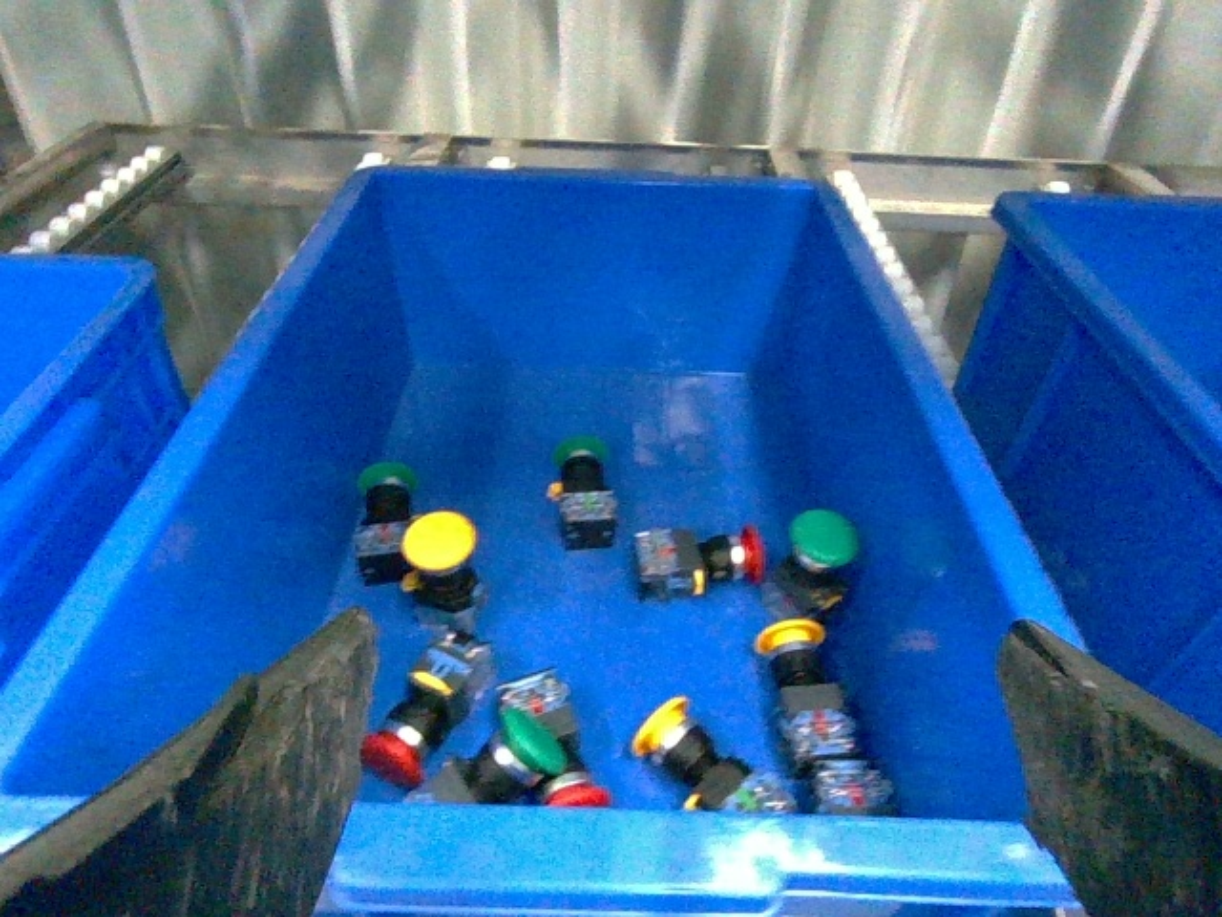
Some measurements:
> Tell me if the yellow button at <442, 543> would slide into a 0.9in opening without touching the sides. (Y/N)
N
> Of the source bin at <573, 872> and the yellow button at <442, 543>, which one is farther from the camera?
the yellow button
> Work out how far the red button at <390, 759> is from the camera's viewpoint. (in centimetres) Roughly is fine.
35cm
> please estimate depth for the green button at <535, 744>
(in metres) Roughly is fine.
0.34m
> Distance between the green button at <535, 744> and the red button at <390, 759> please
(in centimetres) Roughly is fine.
7cm
